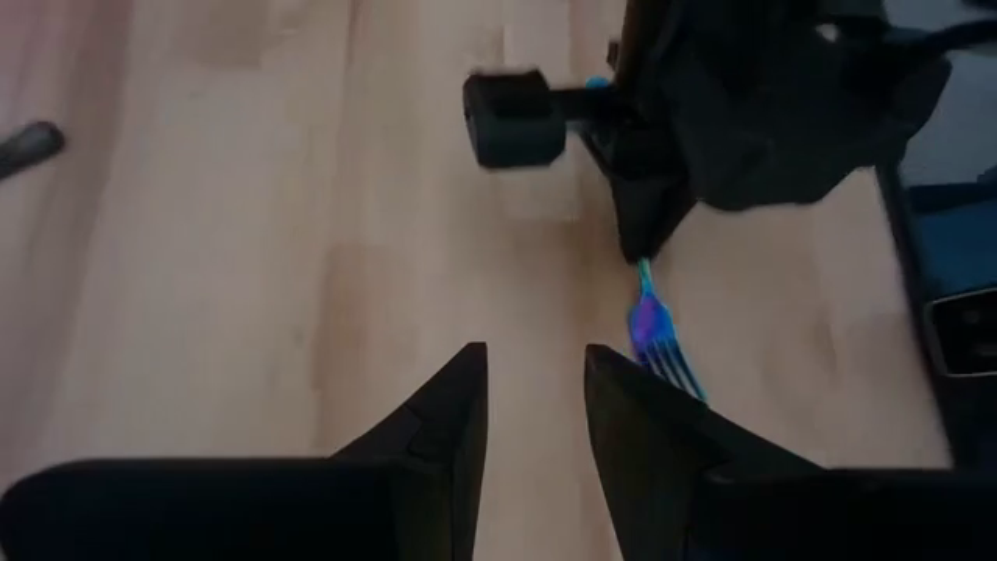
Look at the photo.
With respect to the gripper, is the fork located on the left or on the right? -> right
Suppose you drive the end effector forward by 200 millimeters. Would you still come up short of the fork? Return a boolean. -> false
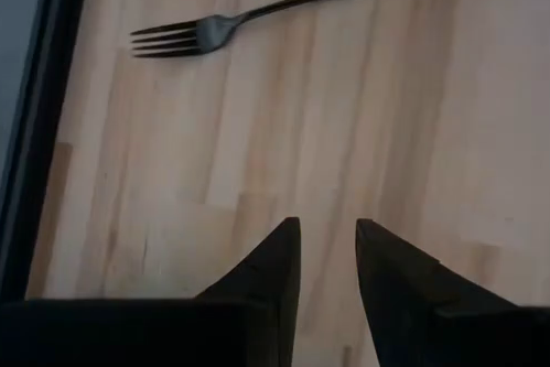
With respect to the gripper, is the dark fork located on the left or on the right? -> left
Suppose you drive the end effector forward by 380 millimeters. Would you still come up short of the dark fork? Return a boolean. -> false
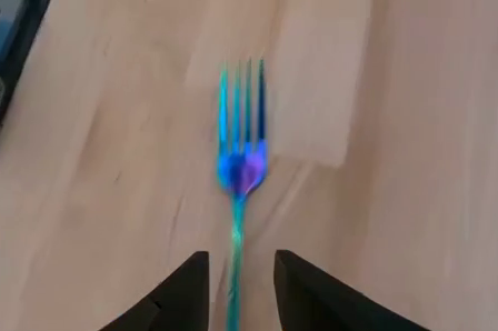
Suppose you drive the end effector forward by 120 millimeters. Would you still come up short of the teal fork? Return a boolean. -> false
